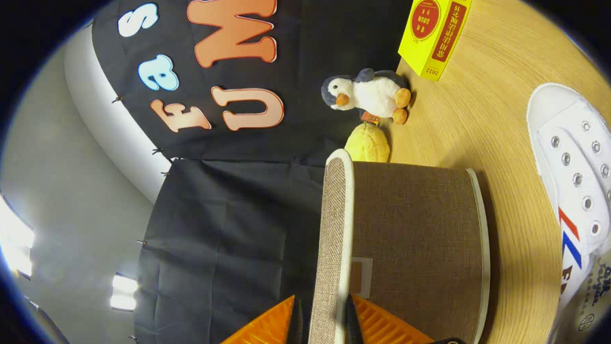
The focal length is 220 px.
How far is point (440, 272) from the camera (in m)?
0.16
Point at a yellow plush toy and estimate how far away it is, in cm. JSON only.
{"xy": [366, 143], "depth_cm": 55.9}
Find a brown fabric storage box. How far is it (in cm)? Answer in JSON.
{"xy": [421, 251], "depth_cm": 16.6}
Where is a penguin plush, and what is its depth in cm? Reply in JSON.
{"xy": [366, 93], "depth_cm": 45.6}
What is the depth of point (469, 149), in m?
0.26
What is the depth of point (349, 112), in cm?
82.4
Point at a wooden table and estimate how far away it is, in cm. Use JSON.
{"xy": [487, 122], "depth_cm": 21.0}
